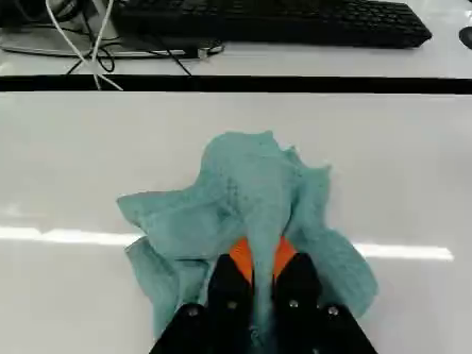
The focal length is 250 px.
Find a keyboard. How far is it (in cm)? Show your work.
Position in the image: (179, 13)
Opposite edges: (117, 11), (423, 24)
Size in the image = sqrt((423 - 117)^2 + (24 - 11)^2) = 306 px
Physical size: about 43.3 cm
Depth = focal length * physical size / size in the image = 250 * 43.3 / 306 = 35.4 cm
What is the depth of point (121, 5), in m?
0.359
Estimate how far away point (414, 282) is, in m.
0.206
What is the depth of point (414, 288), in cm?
20.4
